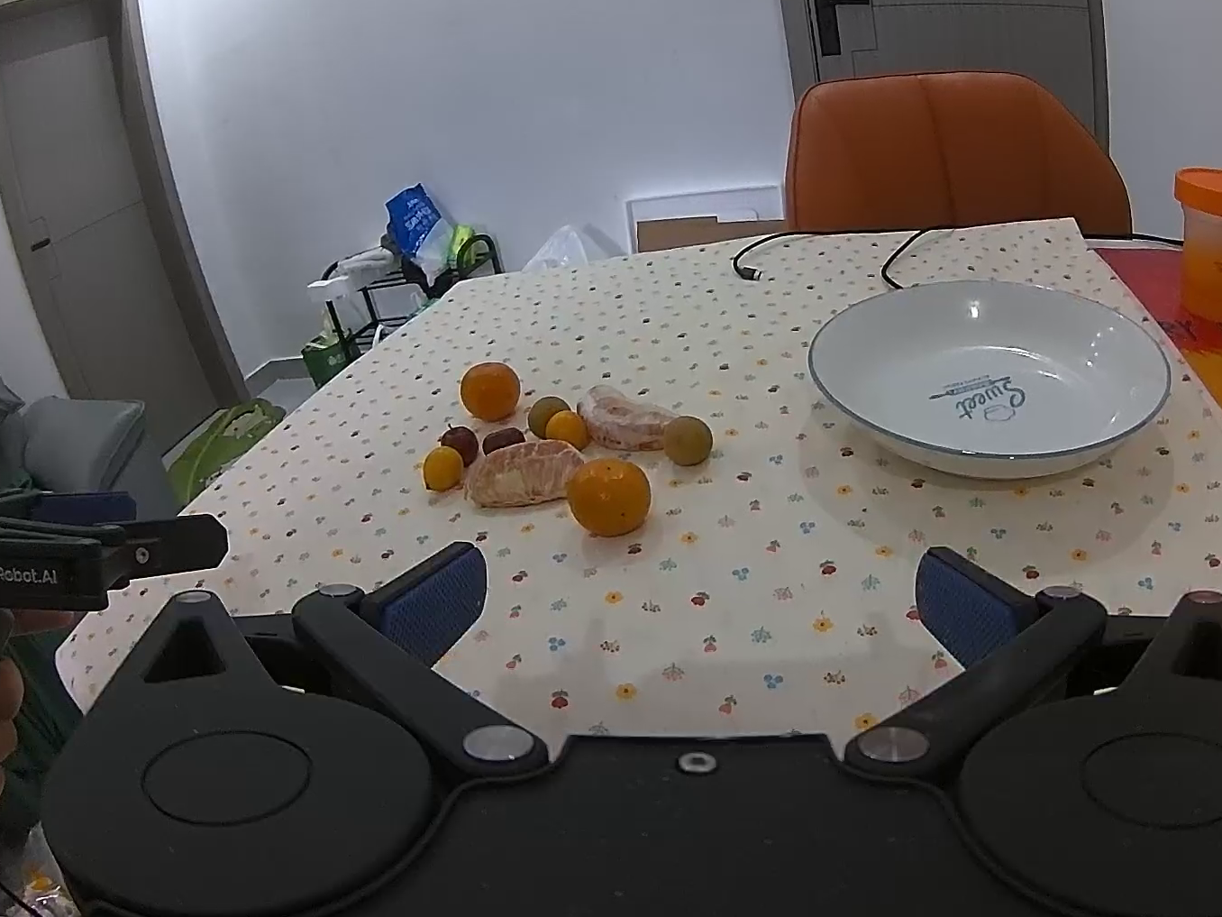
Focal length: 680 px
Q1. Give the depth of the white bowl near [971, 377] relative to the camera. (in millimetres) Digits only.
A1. 387

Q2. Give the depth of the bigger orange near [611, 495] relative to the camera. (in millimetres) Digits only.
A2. 310

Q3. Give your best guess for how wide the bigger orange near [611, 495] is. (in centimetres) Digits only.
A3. 3.9

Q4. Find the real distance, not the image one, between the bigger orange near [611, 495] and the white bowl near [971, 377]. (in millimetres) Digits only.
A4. 228

